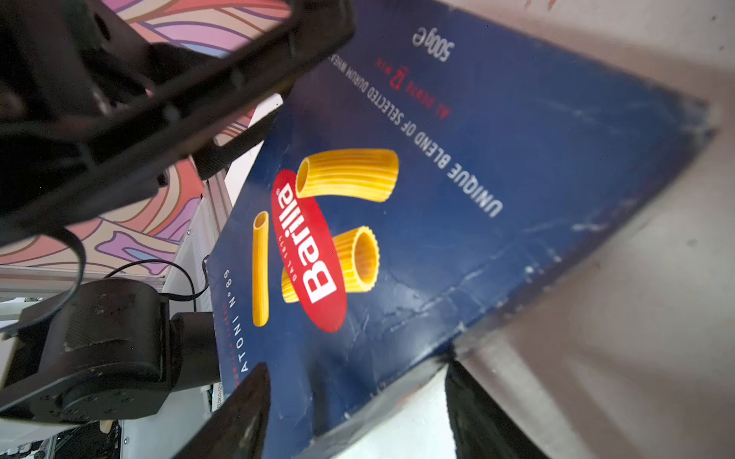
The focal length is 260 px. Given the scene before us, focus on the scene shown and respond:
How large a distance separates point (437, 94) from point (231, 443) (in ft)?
0.358

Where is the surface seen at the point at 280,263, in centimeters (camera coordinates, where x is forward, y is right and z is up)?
(12.9, -3.6, -1.7)

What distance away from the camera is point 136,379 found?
18.0cm

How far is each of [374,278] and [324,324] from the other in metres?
0.030

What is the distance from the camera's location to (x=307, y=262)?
0.373ft

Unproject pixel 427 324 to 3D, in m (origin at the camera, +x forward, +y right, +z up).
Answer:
(0.072, 0.021, -0.026)

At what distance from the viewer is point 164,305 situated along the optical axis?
0.215m

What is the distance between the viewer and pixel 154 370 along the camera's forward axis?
183 millimetres

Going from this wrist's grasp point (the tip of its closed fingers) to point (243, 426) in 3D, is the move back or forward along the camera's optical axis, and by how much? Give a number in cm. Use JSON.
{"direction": "back", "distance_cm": 2.3}

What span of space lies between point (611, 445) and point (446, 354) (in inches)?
2.93

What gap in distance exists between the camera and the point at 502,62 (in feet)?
0.228

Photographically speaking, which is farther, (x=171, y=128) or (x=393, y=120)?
(x=393, y=120)

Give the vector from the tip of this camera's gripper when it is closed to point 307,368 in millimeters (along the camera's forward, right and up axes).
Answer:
(10, -17, -3)

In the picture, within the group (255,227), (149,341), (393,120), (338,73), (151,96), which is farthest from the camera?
(149,341)

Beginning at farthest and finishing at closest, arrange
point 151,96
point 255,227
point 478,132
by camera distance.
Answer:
1. point 255,227
2. point 478,132
3. point 151,96

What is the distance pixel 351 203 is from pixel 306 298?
43mm

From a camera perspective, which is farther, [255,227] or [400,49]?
[255,227]

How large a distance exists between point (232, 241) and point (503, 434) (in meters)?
0.166

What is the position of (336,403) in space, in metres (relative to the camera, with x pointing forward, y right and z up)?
(0.091, -0.006, -0.058)

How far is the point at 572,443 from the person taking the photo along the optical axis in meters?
0.098

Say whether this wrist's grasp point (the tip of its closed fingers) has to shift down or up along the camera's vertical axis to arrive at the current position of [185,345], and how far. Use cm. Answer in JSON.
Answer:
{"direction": "down", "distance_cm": 4.1}

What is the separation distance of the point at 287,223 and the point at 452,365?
9.1cm

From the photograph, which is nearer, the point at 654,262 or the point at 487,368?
the point at 654,262

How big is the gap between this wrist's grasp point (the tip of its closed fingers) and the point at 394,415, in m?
0.077

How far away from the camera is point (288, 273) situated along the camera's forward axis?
0.123 metres

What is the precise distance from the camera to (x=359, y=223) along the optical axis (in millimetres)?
95

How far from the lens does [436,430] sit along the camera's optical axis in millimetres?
132
